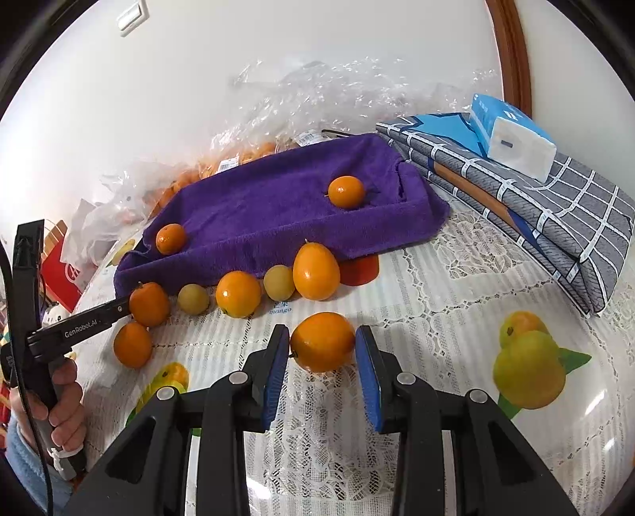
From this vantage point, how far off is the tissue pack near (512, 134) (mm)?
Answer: Around 171 mm
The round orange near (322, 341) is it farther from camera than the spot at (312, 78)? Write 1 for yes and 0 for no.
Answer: 0
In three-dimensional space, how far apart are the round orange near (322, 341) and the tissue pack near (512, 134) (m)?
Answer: Around 0.276 m
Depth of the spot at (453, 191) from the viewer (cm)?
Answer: Around 21.2 cm
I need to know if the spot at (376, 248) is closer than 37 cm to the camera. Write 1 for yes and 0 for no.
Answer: 1
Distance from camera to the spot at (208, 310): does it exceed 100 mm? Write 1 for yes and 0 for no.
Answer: 1
